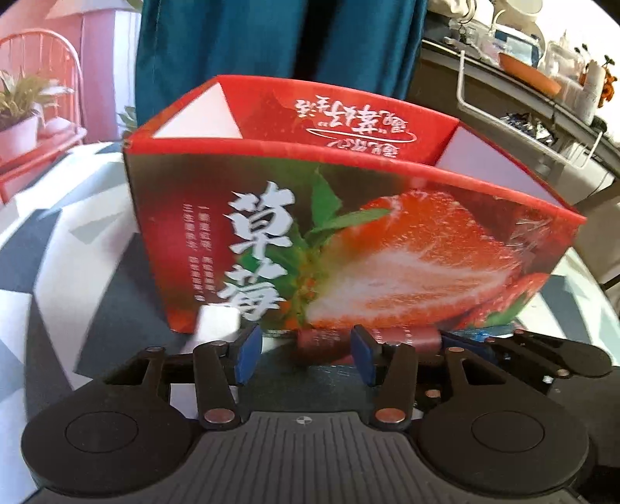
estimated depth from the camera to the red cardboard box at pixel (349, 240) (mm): 135
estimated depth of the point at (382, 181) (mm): 116
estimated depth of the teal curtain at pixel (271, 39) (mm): 320
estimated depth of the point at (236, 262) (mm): 138
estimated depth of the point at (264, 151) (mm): 103
